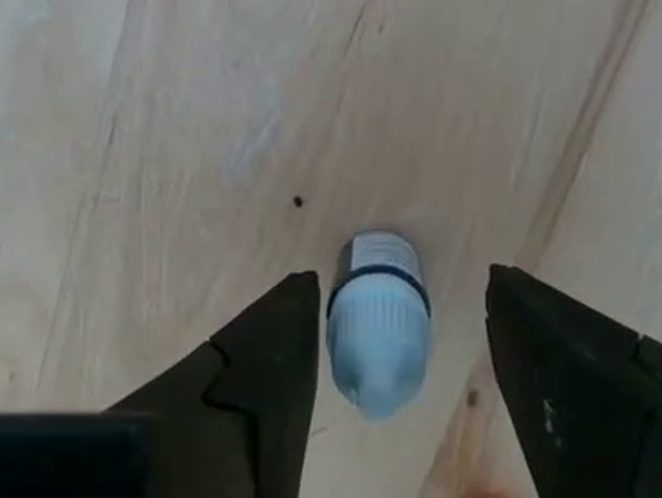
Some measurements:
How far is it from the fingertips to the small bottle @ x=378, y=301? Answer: 1.4 centimeters
